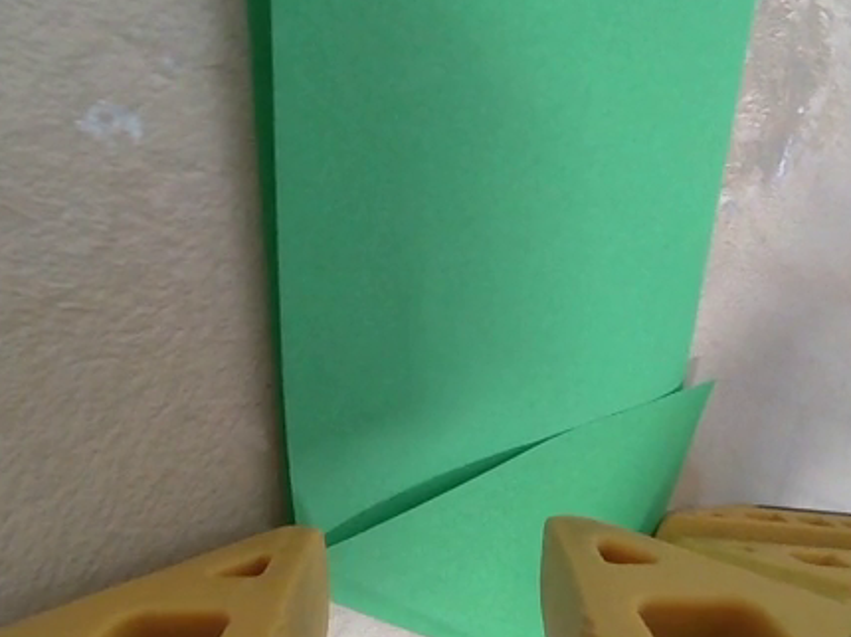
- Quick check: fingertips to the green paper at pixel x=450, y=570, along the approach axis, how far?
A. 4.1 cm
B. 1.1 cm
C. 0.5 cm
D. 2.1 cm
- D. 2.1 cm
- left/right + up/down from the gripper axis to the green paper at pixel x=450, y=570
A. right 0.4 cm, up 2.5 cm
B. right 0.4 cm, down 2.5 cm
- B. right 0.4 cm, down 2.5 cm
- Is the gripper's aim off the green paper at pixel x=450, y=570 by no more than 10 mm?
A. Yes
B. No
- B. No
